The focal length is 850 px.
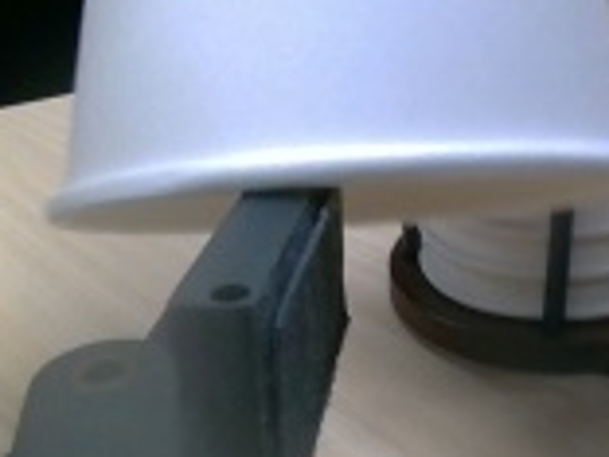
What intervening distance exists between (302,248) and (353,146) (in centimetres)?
2.3

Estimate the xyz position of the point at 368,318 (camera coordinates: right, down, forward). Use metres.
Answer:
(0.023, 0.030, 0.288)

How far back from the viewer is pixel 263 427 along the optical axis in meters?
0.075

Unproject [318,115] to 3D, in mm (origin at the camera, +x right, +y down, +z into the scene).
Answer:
(2, -14, 106)

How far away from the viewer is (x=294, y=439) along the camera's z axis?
0.081 meters

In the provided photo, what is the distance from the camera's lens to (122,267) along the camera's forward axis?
33.3 centimetres

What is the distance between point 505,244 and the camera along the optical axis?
248 millimetres

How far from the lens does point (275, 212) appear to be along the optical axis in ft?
0.281

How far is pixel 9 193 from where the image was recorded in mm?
409

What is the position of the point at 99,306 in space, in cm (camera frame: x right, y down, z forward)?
(-6.7, 2.6, 30.9)

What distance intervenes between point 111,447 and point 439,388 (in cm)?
19.7

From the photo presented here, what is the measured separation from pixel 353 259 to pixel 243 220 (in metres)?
0.242

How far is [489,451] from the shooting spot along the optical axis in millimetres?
223

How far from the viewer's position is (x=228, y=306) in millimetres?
71

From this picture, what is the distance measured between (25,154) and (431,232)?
257 millimetres

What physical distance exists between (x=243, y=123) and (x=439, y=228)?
16.8cm

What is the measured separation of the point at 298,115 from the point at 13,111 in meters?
0.448

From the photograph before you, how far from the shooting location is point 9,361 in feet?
0.930
